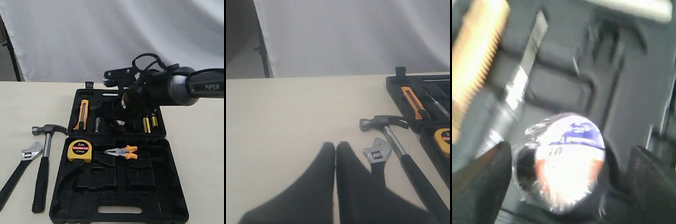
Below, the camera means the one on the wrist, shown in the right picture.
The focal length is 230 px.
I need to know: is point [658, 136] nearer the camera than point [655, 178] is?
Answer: no
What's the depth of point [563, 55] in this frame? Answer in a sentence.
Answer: Its depth is about 19.7cm.
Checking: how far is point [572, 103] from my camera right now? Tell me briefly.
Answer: Approximately 18.9cm.
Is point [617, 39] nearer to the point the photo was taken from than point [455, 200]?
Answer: no
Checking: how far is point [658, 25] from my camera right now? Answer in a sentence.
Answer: It's 20.4cm away.
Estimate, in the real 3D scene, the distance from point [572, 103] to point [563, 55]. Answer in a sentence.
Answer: They're about 4.3cm apart.
